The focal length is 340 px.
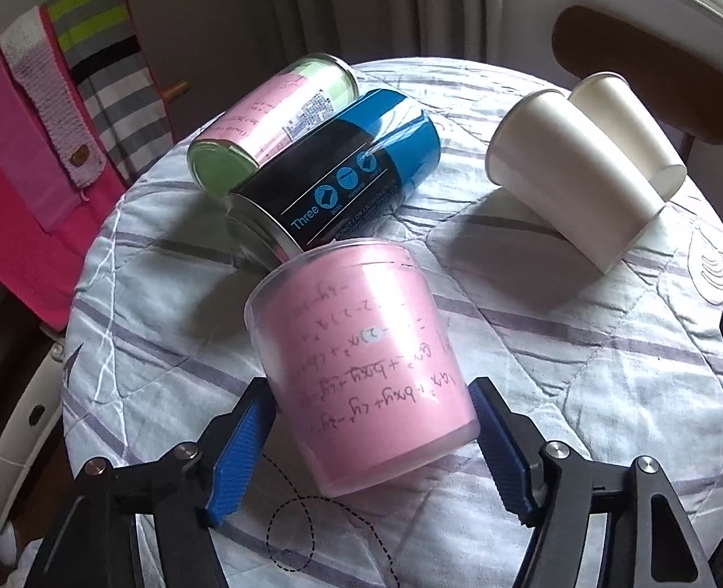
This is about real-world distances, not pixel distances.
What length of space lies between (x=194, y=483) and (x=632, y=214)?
18.7 centimetres

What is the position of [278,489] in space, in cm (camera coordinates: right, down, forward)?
(-3.4, 7.9, 11.8)

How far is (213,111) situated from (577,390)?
126.9 cm

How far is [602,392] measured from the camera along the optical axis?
0.117 m

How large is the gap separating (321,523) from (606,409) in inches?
5.06

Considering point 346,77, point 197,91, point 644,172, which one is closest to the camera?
point 644,172

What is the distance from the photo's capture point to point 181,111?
84.5 cm

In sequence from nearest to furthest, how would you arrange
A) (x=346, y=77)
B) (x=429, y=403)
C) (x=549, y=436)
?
(x=429, y=403) → (x=549, y=436) → (x=346, y=77)

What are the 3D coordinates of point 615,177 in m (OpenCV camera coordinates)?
(0.118, -0.054, 0.118)

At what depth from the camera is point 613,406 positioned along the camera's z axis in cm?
11.3

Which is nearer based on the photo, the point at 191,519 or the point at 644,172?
the point at 191,519

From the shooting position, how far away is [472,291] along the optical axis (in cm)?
15.8

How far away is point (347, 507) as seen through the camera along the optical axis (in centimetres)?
11.2

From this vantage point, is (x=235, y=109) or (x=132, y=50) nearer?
(x=235, y=109)

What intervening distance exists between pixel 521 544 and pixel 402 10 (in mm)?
962

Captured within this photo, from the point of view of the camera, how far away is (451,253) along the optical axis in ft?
0.564

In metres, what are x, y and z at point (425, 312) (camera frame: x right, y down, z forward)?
(0.019, 0.005, 0.100)

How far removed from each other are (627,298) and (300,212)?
0.556 ft

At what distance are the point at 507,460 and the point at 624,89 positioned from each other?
251 mm

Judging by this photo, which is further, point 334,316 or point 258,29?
point 258,29

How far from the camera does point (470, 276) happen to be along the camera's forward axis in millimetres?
162

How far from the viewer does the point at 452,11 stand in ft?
1.824

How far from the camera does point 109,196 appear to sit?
70.2cm
